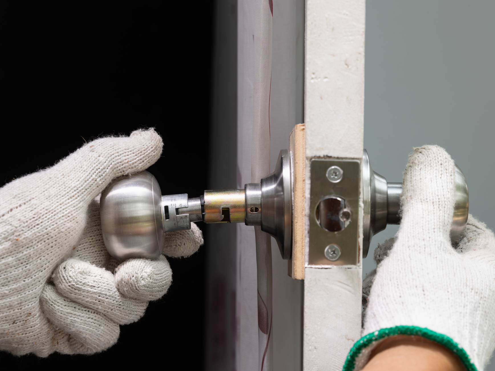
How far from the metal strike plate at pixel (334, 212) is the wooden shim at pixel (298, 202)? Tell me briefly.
~21mm
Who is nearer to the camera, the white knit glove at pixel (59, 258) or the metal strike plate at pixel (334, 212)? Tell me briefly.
Should be the metal strike plate.
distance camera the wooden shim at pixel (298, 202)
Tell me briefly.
Depth: 286mm.
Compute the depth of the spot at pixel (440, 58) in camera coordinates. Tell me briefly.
Roughly 413mm.
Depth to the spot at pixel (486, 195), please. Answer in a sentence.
It's about 419mm away.
